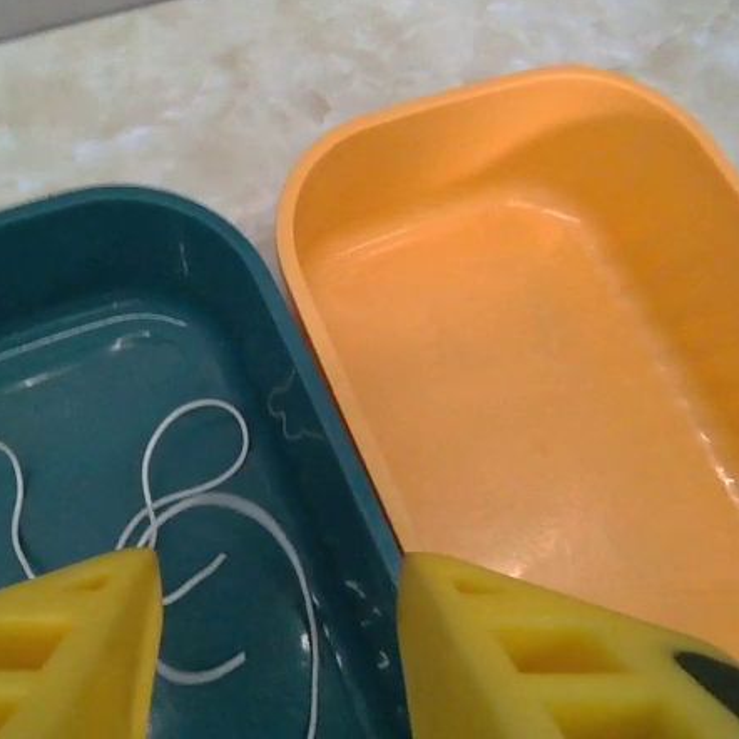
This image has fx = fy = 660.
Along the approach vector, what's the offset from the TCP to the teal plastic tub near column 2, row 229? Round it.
Looks like 12 centimeters.
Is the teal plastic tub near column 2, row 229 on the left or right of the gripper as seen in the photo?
Left.
